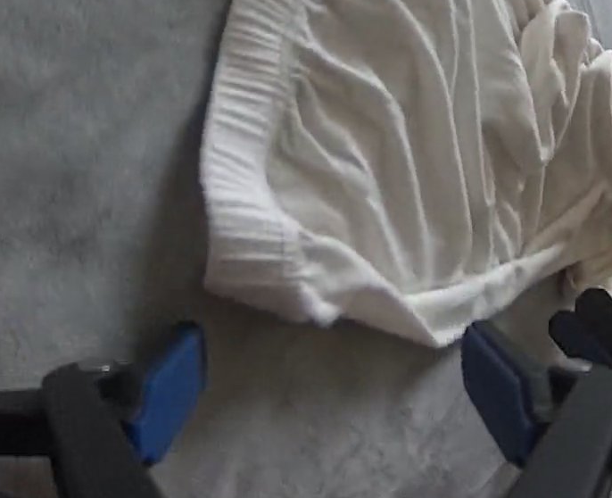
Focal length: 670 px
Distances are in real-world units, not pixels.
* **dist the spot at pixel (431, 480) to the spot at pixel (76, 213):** 20 centimeters
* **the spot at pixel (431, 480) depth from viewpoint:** 27 centimeters
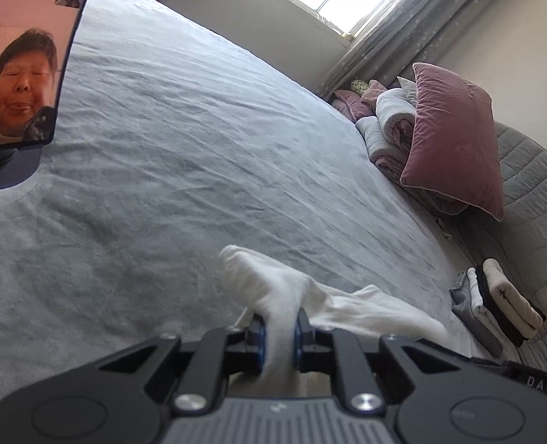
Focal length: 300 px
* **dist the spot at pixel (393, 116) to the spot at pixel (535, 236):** 73 centimeters
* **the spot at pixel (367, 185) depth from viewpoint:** 76 centimeters
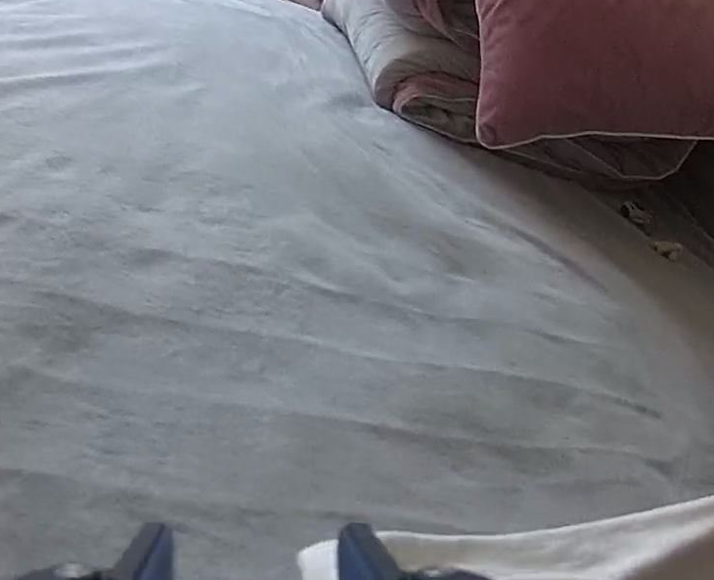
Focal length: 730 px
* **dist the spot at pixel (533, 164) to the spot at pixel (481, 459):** 67 centimeters
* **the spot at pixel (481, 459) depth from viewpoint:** 37 centimeters
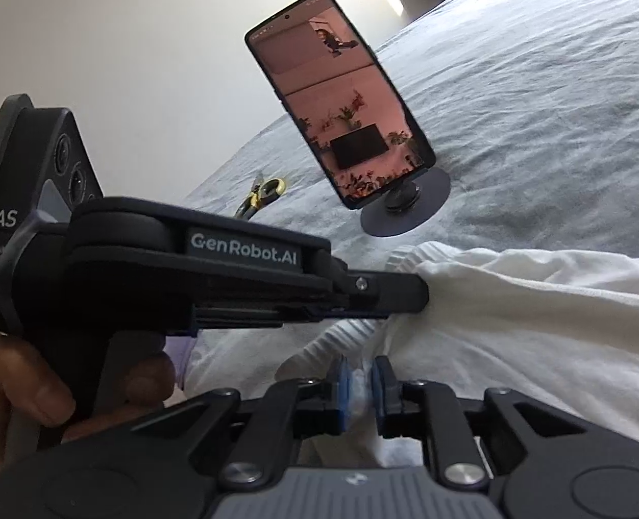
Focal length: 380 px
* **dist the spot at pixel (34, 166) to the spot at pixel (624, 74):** 43 centimeters
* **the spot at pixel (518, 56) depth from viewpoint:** 41 centimeters
